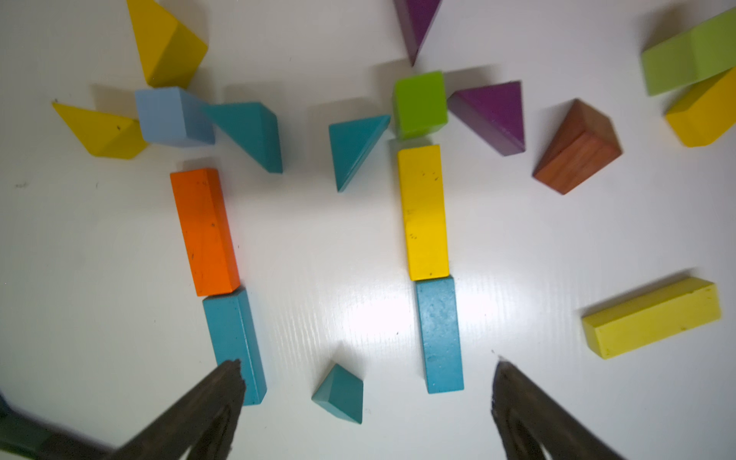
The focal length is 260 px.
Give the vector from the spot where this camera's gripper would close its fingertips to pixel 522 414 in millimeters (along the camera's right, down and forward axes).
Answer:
(46, 1, -19)

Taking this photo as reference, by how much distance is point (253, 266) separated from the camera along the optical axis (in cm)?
20.8

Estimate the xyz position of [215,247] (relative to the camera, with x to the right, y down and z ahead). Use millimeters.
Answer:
(-114, 13, 192)

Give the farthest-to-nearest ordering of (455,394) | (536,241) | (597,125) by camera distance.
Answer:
1. (455,394)
2. (536,241)
3. (597,125)

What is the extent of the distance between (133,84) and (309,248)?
0.171m

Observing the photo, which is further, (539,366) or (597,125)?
(539,366)

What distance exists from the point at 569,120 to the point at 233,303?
275mm

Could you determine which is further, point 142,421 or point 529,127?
point 142,421

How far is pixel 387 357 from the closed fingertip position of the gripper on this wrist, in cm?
13.5

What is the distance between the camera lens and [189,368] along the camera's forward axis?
22.4cm

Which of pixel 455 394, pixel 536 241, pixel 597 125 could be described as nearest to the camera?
pixel 597 125

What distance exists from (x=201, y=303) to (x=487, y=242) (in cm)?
23.8

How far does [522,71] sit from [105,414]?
1.439 ft

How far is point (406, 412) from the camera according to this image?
226 millimetres

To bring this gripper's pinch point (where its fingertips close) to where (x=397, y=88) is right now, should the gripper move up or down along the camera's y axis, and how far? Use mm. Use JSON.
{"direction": "up", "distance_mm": 131}

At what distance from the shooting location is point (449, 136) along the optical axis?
18.8 centimetres

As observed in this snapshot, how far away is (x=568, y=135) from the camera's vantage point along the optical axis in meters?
0.172

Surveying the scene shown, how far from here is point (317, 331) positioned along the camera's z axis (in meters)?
0.216

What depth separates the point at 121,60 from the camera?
0.610 feet

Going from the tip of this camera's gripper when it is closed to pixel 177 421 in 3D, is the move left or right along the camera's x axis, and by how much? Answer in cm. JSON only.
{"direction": "left", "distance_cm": 4.9}

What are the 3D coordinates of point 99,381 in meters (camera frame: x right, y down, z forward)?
(-0.239, 0.127, 0.229)

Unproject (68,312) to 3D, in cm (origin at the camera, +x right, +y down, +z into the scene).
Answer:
(-25.6, 6.7, 21.9)

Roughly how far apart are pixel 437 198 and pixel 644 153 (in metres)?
0.155

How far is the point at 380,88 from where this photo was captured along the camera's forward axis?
184mm

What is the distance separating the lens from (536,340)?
212 mm
